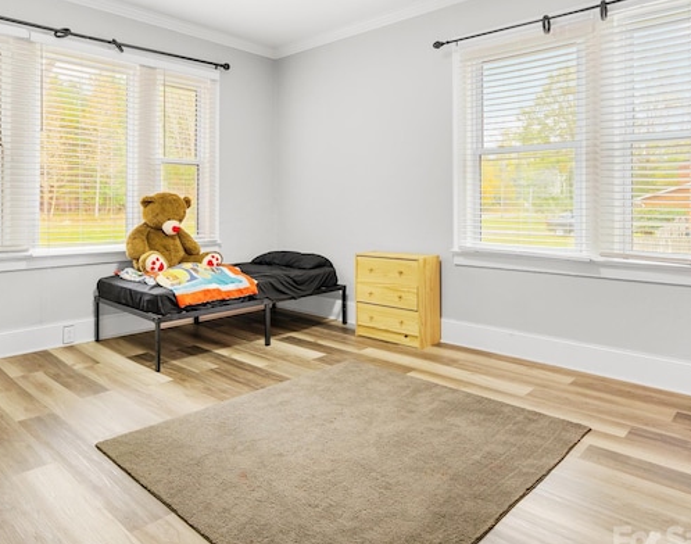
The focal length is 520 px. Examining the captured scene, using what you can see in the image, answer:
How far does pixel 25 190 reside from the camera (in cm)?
357

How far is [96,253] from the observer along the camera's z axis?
3966 mm

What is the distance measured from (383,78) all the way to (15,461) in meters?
3.76

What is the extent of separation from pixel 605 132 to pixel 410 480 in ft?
8.25

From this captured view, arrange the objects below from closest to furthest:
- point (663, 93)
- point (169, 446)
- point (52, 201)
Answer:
point (169, 446)
point (663, 93)
point (52, 201)

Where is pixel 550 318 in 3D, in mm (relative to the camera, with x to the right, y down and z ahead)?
(1388, 314, 3644)

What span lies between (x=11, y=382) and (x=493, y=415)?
2.79 m

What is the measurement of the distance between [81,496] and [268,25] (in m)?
4.04

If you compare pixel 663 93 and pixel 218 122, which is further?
pixel 218 122

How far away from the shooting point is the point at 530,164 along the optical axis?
12.1ft

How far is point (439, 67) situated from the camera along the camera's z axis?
4042mm

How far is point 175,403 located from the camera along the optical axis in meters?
2.81

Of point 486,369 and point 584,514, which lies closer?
point 584,514

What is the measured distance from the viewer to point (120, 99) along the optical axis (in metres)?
4.04

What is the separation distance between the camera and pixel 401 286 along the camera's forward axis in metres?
4.02

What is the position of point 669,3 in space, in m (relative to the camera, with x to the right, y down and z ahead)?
(1.85, -1.54, 3.06)

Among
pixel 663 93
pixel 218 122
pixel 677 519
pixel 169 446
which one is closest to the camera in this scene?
pixel 677 519

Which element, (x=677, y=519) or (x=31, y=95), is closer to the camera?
(x=677, y=519)

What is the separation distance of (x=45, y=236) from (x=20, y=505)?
2.46m

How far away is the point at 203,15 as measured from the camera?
4.25 m

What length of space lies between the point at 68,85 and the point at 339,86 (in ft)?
7.48

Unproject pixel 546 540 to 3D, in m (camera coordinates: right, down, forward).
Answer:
(0.64, 0.86, 1.73)

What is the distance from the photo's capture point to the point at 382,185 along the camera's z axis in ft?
14.7
